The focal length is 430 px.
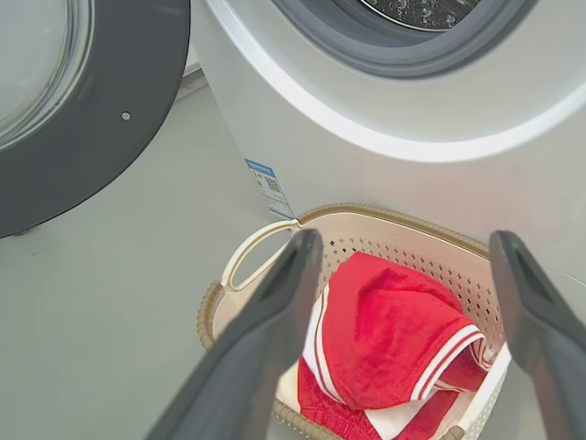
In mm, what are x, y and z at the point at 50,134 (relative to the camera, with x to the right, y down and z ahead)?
(-229, -81, 468)

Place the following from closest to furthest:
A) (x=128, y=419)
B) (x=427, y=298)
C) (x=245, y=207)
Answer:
(x=427, y=298) < (x=128, y=419) < (x=245, y=207)

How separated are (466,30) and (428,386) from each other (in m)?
0.318

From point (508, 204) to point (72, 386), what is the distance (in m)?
0.627

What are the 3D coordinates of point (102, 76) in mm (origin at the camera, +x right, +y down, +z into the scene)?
(-183, -140, 472)

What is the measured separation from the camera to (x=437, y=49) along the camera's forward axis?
35.1cm

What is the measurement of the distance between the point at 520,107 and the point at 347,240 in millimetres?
275

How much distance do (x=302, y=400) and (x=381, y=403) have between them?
10.7 centimetres

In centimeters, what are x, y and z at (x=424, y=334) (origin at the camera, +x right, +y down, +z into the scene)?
(12.5, 11.2, 39.7)

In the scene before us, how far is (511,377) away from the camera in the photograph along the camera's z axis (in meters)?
0.445

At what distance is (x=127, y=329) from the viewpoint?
2.327 ft

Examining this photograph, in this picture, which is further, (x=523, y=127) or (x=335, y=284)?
(x=335, y=284)

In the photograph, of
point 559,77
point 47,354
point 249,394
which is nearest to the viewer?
point 249,394

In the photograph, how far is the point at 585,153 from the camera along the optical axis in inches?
11.22

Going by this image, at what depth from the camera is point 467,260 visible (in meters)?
0.431

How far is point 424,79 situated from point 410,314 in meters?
0.224

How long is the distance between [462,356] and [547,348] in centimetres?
36.0

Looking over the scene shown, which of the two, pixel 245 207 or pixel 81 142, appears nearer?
pixel 81 142

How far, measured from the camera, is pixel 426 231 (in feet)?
1.503

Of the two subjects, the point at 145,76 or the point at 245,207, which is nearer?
the point at 145,76

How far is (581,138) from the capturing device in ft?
0.925

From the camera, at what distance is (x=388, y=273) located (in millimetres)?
432

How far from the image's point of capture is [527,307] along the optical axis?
84mm
